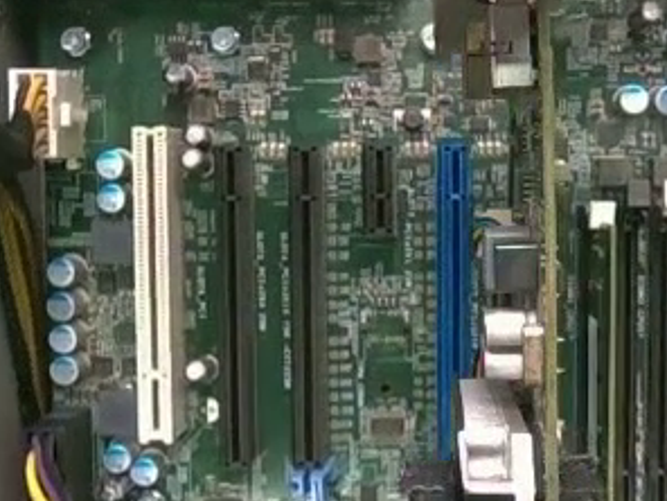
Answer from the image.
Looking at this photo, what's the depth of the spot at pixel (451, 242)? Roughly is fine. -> Approx. 25 centimetres
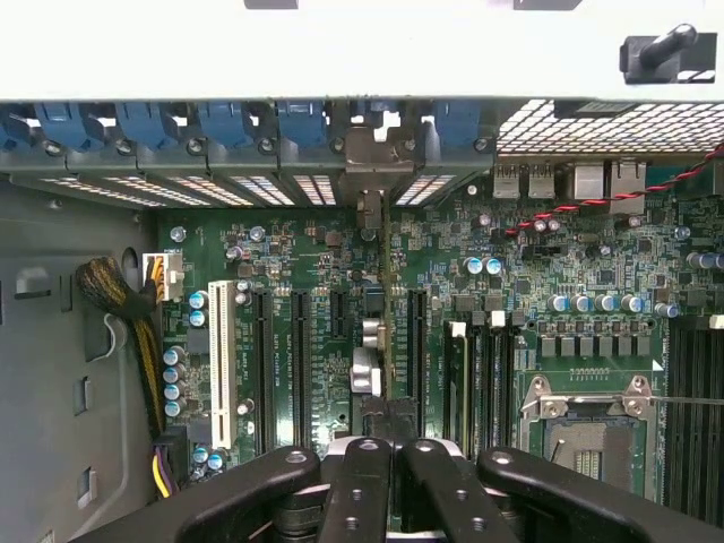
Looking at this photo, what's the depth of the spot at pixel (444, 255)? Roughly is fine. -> Approx. 24 centimetres
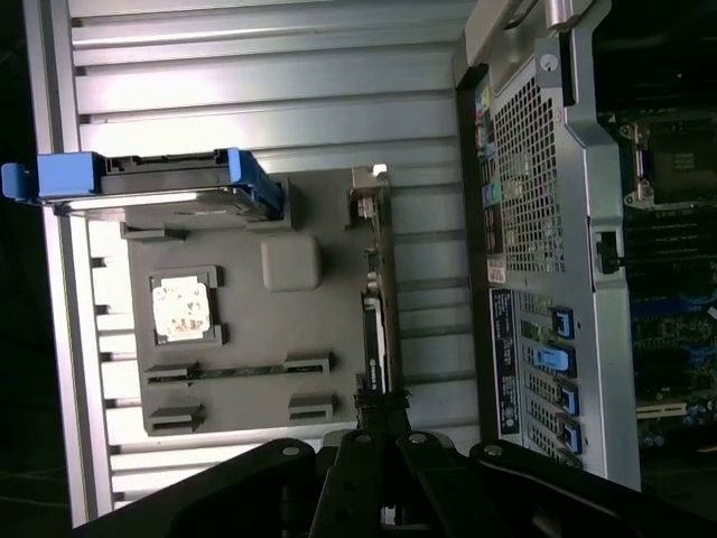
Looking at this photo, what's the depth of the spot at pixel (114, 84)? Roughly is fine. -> Approx. 37 centimetres
